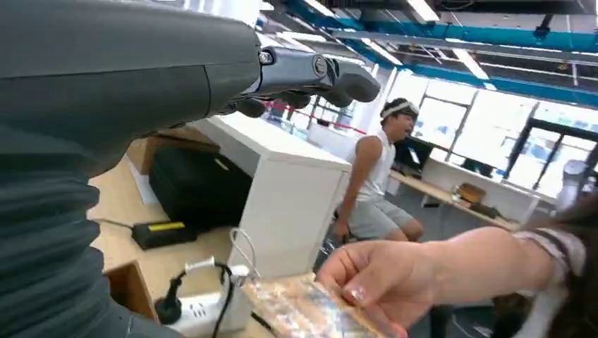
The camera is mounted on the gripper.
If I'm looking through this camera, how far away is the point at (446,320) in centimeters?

About 83.6 centimetres.

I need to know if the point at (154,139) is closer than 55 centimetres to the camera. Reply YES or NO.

NO.

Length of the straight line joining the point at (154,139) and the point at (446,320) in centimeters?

Around 94.2 centimetres.

